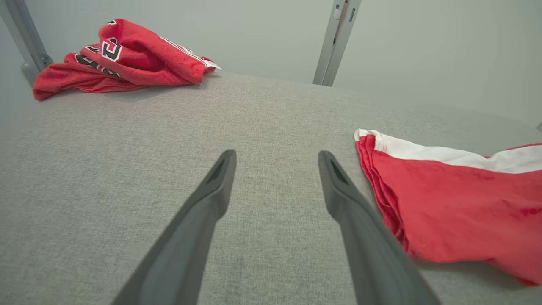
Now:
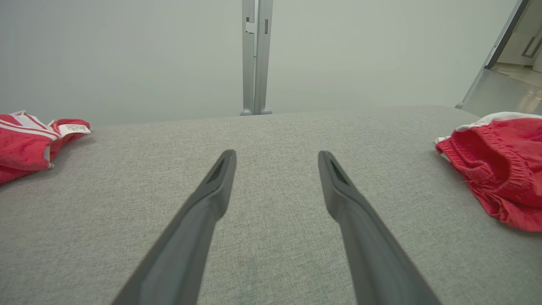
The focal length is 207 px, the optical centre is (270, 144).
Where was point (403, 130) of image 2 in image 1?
[460, 122]
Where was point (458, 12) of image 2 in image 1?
out of view
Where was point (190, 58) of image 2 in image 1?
[280, 33]
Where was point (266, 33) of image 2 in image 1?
[350, 20]
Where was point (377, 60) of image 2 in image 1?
[452, 64]
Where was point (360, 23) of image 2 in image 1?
[443, 24]
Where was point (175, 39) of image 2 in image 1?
[272, 14]
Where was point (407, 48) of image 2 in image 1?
[487, 57]
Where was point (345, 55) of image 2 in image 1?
[420, 53]
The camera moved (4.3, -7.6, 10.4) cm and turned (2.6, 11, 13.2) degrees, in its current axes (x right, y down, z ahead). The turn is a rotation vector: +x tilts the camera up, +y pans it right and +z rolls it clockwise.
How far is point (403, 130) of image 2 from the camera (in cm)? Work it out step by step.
Match in image 1: (460, 122)
Lens distortion: too large to triangulate
Depth ~ 36.1 cm
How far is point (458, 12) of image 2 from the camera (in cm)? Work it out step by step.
Match in image 1: out of view, so can't triangulate
Depth ~ 67.4 cm
